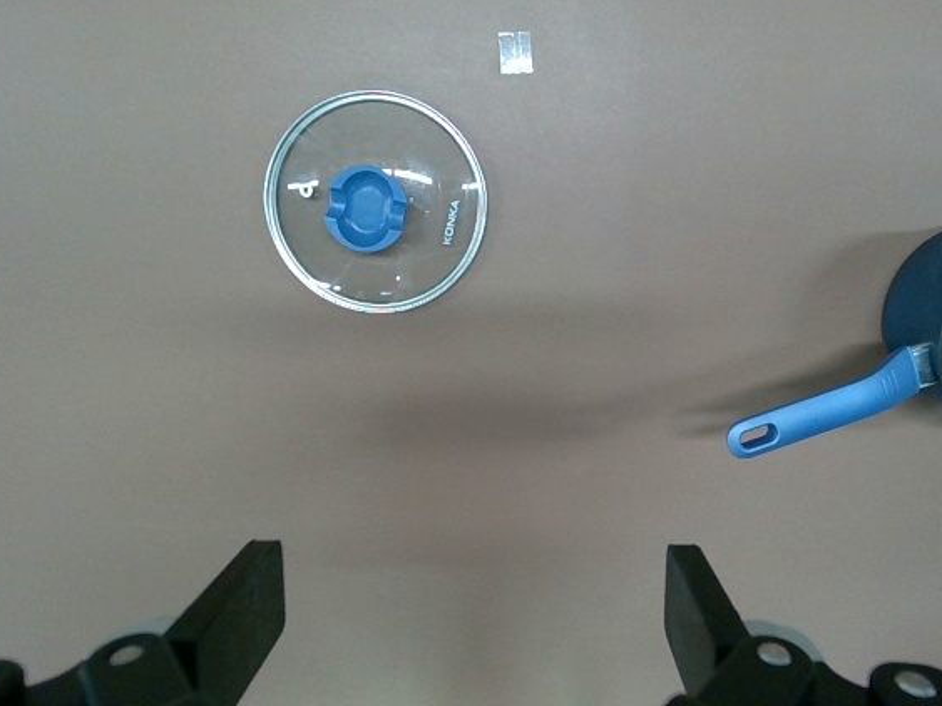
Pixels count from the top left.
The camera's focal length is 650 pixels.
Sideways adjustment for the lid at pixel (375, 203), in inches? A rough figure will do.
4 in to the left.
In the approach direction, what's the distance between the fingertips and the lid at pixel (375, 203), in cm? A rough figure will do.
31 cm.
